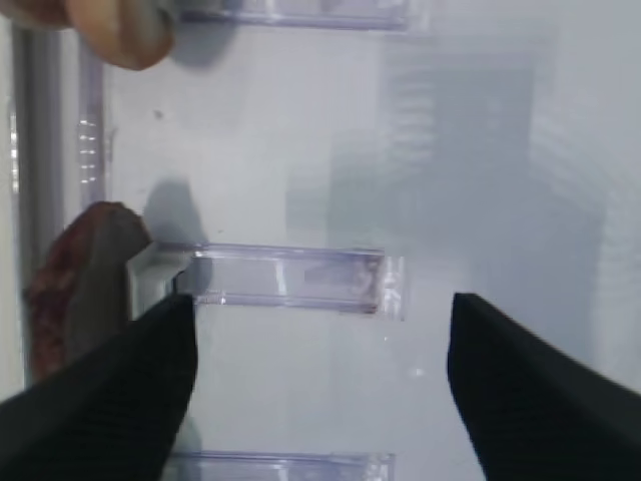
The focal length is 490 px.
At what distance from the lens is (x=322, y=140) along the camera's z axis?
0.837 feet

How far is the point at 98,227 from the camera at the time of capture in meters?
0.198

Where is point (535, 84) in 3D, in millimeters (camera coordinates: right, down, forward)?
(106, -70, 247)

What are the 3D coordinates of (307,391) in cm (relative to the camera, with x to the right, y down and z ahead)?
(-0.9, 9.7, 28.6)

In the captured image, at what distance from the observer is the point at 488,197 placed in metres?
0.260

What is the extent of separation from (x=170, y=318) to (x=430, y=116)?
7.38 inches

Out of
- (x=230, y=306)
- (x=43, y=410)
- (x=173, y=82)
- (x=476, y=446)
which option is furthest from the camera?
(x=230, y=306)

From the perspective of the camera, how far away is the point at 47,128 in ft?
0.840

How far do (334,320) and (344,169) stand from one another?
0.085 metres

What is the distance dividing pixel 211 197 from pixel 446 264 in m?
0.132

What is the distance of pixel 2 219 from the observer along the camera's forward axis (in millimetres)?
263

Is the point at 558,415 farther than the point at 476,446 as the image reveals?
No

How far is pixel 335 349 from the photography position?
0.280m

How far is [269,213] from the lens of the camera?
26.4 cm

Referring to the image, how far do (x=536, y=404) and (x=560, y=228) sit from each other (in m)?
0.207

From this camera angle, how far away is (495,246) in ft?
0.870

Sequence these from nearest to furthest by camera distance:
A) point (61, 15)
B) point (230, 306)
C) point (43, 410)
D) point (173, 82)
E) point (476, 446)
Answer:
point (43, 410) → point (476, 446) → point (61, 15) → point (173, 82) → point (230, 306)

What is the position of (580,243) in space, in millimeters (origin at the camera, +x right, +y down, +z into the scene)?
(138, 10, 264)

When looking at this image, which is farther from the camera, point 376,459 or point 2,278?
point 376,459

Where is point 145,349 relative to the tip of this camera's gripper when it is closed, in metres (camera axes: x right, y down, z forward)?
(-0.032, -0.002, -0.031)

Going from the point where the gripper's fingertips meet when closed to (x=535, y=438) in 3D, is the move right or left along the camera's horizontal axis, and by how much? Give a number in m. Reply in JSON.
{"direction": "right", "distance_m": 0.034}

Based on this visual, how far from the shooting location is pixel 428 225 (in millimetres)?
264

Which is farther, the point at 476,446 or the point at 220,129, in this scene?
the point at 220,129

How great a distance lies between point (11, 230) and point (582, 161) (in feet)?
0.995

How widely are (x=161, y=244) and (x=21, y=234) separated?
7.3cm

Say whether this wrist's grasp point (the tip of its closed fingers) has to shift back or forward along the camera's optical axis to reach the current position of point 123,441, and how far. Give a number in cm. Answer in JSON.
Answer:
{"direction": "back", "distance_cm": 4.1}

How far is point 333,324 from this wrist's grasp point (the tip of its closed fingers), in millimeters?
157
